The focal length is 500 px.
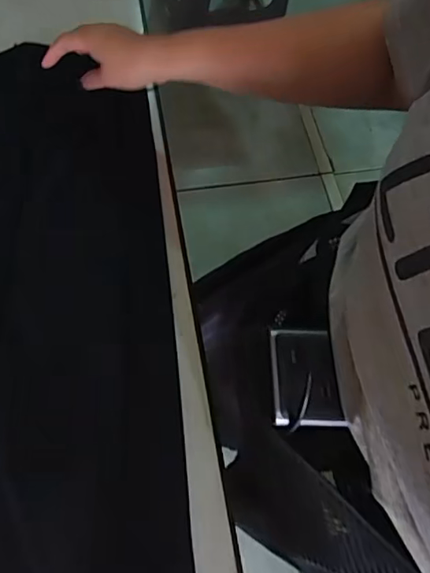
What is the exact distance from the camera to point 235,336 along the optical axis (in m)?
0.660

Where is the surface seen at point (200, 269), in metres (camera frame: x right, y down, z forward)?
(-0.038, -0.051, 1.127)

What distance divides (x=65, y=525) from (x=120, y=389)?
0.359ft

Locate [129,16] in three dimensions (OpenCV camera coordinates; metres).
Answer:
(-0.108, -0.341, 0.569)

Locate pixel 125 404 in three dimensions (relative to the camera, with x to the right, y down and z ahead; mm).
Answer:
(-88, 100, 518)

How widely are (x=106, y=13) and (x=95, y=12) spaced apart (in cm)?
1.4

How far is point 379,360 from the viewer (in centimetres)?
28.6

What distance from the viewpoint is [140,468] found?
0.510 m

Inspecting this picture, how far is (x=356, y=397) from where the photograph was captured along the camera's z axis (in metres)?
0.309

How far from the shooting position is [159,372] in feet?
1.709

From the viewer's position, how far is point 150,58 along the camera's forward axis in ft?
1.383

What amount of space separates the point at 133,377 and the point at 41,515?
5.04 inches

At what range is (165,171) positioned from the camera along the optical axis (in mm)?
518

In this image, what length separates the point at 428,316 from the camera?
246mm

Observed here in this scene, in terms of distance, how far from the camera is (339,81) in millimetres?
414
